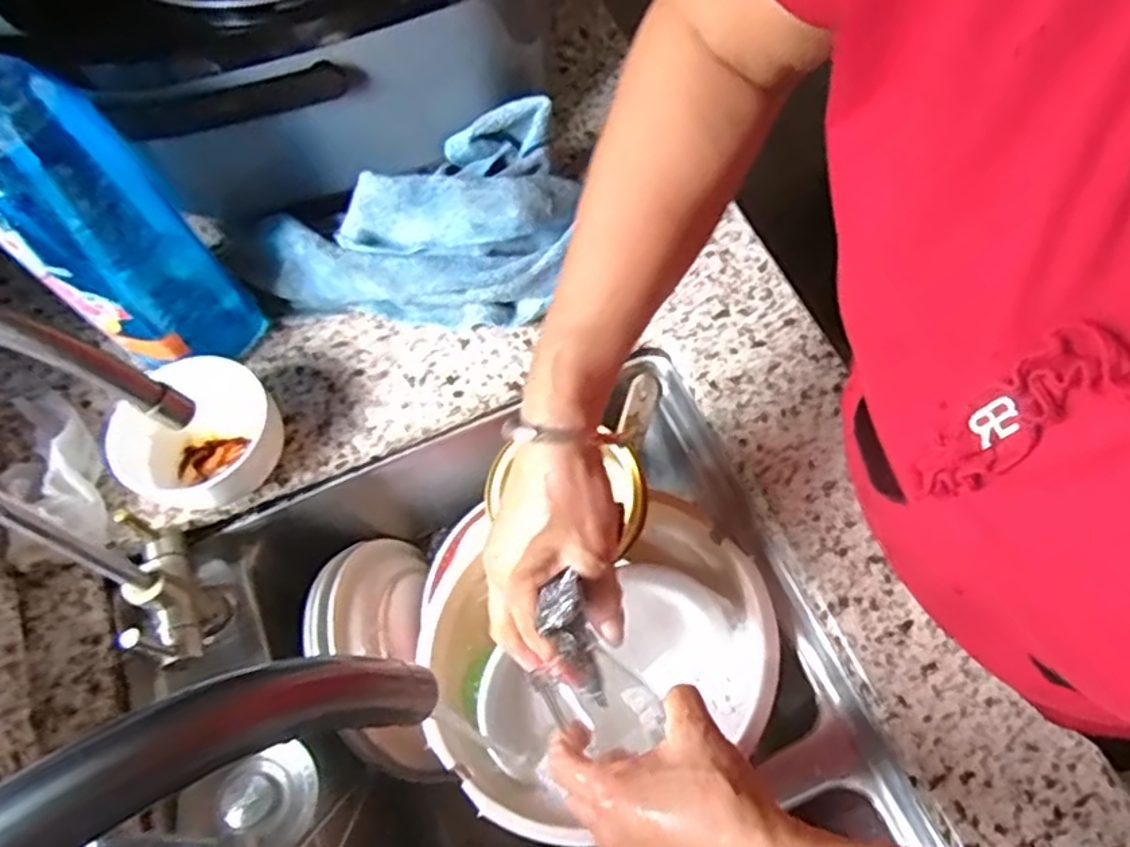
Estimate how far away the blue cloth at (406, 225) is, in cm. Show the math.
Edges: (226, 262), (552, 108)
Physical size ~ 26.8 cm
Apparent size = sqrt((552 - 226)**2 + (262 - 108)**2) = 361 px
Focal length ~ 780 px
Distance = focal length * physical size / apparent size = 780 * 26.8 / 361 = 57.9 cm
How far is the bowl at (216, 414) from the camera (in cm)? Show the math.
Edges: (105, 433), (284, 433)
Physical size ~ 12.4 cm
Apparent size = 284 - 105 = 179 px
Distance = focal length * physical size / apparent size = 780 * 12.4 / 179 = 54.0 cm
